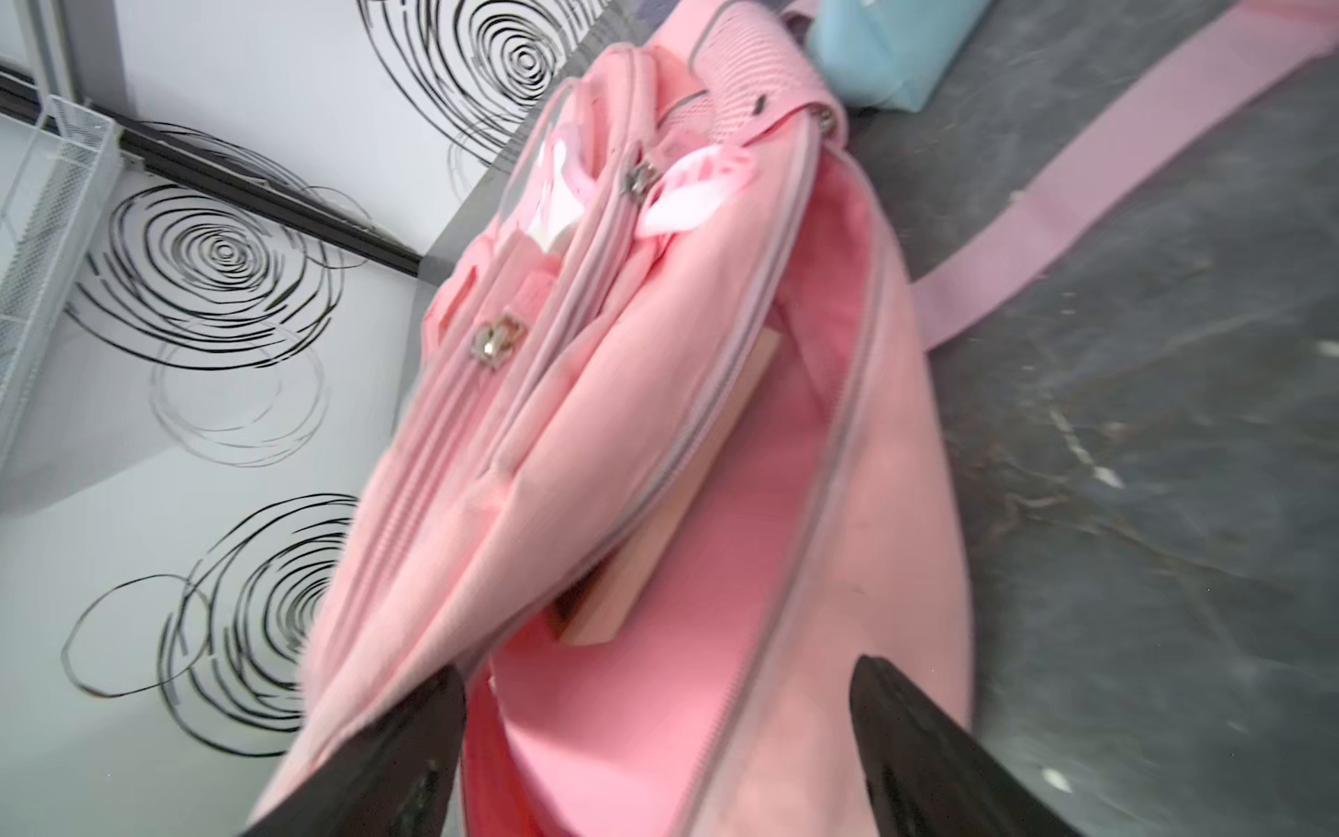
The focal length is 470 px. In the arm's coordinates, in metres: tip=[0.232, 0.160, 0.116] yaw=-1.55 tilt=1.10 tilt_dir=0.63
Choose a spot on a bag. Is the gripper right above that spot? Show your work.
Bag: pixel (607, 303)
Going straight down, the gripper lands at: (881, 647)
Gap right in the picture ≈ -0.021 m
Gap up in the picture ≈ 0.094 m
Picture right, in the arm's axes = (cos(yaw), sin(yaw)) = (cos(-1.55), sin(-1.55)) = (0.021, -1.000)
Picture up, in the arm's axes = (-sin(yaw), cos(yaw)) = (1.000, 0.021)
Move = gap right × picture right + gap up × picture up = -0.021 × (0.021, -1.000) + 0.094 × (1.000, 0.021) = (0.094, 0.023) m
Target = tip + move = (0.232, 0.160) + (0.094, 0.023) = (0.326, 0.183) m
Distance to move = √(0.094² + 0.023²) = 0.097 m
Lined up (within 0.02 m)? 0.097 ≥ 0.02, so no
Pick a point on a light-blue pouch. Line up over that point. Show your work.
Light-blue pouch: pixel (881, 47)
Going straight down, the gripper lands at: (881, 647)
Gap right in the picture ≈ 0.048 m
Gap up in the picture ≈ 0.198 m
Picture right, in the arm's axes = (cos(yaw), sin(yaw)) = (cos(-1.55), sin(-1.55)) = (0.021, -1.000)
Picture up, in the arm's axes = (-sin(yaw), cos(yaw)) = (1.000, 0.021)
Move = gap right × picture right + gap up × picture up = 0.048 × (0.021, -1.000) + 0.198 × (1.000, 0.021) = (0.199, -0.044) m
Target = tip + move = (0.232, 0.160) + (0.199, -0.044) = (0.431, 0.116) m
Distance to move = √(0.199² + (-0.044)²) = 0.204 m
Lined up before moving (within 0.02 m)? 0.204 ≥ 0.02, so no
